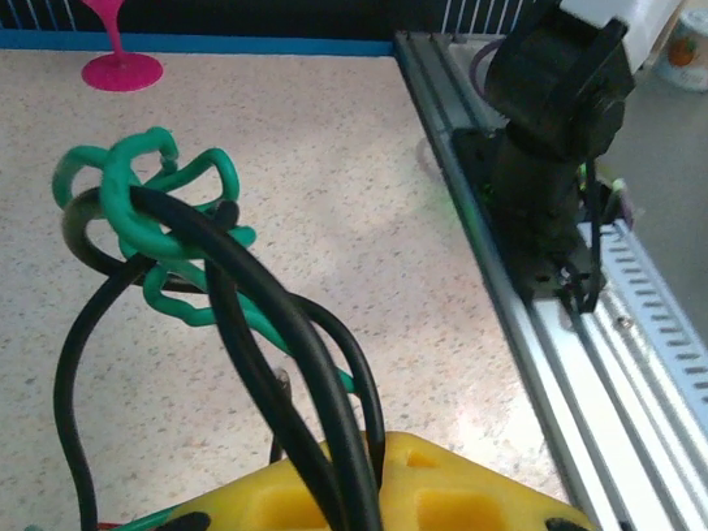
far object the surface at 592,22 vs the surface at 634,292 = the surface at 634,292
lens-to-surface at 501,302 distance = 13.9 inches
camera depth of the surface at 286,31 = 24.0 inches
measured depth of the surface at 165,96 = 19.3 inches
